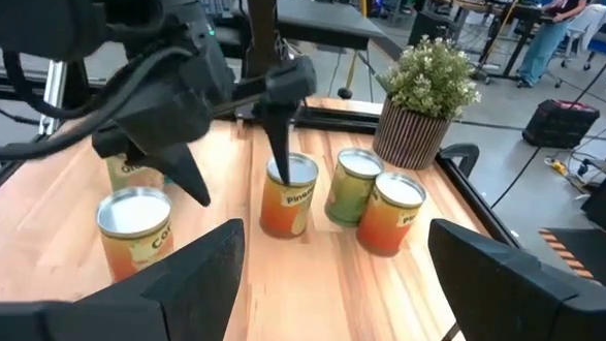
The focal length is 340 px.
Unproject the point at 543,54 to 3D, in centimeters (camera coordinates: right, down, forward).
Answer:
(302.0, -145.8, 408.4)

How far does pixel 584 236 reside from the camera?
77.87 inches

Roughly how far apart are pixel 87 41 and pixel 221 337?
0.508 feet

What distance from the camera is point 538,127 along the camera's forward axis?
2.94m

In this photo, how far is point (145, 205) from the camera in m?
0.34

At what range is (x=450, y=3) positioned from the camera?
4187mm

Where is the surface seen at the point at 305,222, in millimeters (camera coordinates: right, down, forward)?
(3, 73, 467)

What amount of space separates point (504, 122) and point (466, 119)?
0.43 metres

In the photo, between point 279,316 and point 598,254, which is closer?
point 279,316

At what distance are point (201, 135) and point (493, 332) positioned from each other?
18.1cm

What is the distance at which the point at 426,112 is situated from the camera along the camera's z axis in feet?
1.91

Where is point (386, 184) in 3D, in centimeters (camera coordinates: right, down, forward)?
(10.9, 1.8, 43.0)

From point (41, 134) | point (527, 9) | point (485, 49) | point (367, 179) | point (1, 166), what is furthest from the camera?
point (485, 49)

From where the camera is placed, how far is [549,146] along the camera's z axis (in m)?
3.03

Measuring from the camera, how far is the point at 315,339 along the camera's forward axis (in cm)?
34.8

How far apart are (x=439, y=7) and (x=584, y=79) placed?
242.3cm

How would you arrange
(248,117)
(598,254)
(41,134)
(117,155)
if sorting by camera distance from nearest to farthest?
1. (117,155)
2. (41,134)
3. (248,117)
4. (598,254)

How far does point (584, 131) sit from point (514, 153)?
0.79 meters

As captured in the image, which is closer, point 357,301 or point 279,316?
point 279,316

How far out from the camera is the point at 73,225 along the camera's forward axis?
419mm

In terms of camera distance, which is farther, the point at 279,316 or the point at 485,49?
the point at 485,49

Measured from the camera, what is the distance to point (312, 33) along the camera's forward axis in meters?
1.00

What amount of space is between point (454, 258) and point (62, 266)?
426 millimetres
